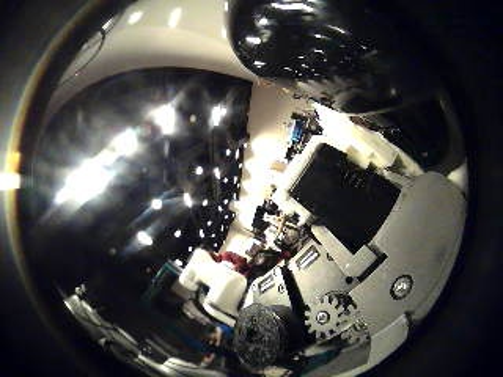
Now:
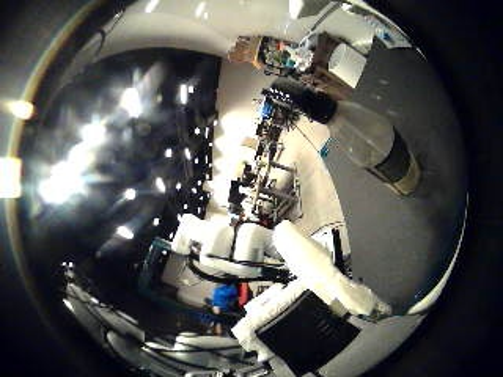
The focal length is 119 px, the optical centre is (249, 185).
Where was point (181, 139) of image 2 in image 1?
[212, 158]
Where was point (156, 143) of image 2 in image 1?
[186, 159]
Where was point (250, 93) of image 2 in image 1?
[280, 118]
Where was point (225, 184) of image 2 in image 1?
[251, 206]
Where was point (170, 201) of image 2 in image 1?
[195, 216]
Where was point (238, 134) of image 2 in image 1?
[267, 157]
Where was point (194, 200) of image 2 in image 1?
[218, 217]
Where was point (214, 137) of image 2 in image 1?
[244, 159]
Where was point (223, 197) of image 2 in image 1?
[249, 218]
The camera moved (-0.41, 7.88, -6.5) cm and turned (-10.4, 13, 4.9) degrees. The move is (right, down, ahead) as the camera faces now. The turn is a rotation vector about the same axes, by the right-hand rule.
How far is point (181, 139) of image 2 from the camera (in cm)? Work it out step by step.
Match in image 1: (212, 158)
Lens distortion: too large to triangulate
Depth ~ 412.6 cm
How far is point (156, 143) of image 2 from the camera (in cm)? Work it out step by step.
Match in image 1: (186, 159)
Lens distortion: too large to triangulate
Depth ~ 306.3 cm
